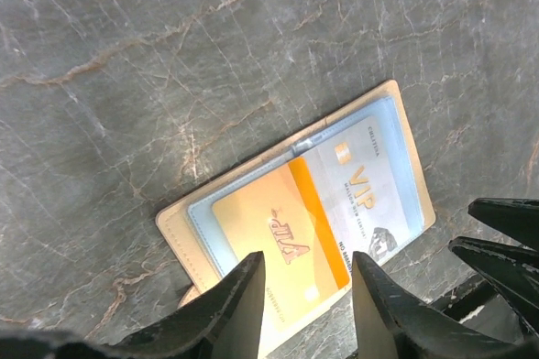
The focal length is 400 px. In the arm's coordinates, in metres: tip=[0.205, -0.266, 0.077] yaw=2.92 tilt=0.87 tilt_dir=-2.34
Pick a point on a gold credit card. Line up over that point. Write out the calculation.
Gold credit card: pixel (270, 215)
Spot straight below the gripper: (244, 232)
Error right in the image ~ 0.014 m
Error up in the image ~ 0.007 m
Image right, in the arm's axes = (cos(yaw), sin(yaw)) = (cos(2.92), sin(2.92)) = (-0.976, 0.220)
Image up, in the arm's axes = (-sin(yaw), cos(yaw)) = (-0.220, -0.976)
Move = error right * image right + error up * image up = 0.014 * (-0.976, 0.220) + 0.007 * (-0.220, -0.976) = (-0.015, -0.004) m
Target = tip + move = (0.205, -0.266) + (-0.015, -0.004) = (0.190, -0.270) m
Length of the move = sqrt((-0.015)**2 + (-0.004)**2) = 0.016 m
Lined up to begin with (within 0.02 m)? 0.016 < 0.02, so yes
